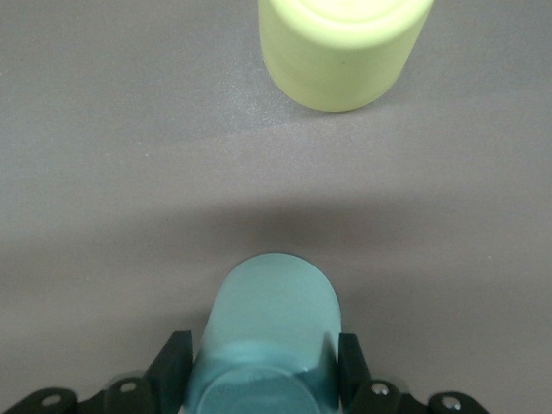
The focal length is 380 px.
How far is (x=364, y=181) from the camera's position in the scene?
7.80 inches

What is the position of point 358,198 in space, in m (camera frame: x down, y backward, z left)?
(-0.005, -0.199, -0.044)

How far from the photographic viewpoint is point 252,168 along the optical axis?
0.663 ft

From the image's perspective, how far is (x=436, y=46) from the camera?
18.7 cm

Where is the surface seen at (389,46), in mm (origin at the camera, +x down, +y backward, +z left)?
(-52, -122, -37)

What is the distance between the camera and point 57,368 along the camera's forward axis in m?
0.23

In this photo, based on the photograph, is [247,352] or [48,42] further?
[48,42]

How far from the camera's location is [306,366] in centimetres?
12.3

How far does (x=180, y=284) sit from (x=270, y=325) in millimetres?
92

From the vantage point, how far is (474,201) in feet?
0.64

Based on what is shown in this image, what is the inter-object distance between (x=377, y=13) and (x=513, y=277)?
16.1 centimetres

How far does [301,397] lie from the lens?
0.399 ft

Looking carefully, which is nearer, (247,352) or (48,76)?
(247,352)

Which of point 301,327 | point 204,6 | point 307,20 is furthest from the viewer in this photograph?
point 204,6

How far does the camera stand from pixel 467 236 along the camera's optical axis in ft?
0.65

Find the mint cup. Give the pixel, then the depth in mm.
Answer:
(263, 361), 122 mm

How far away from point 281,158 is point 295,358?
0.11m

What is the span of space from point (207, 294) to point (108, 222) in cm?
6.7
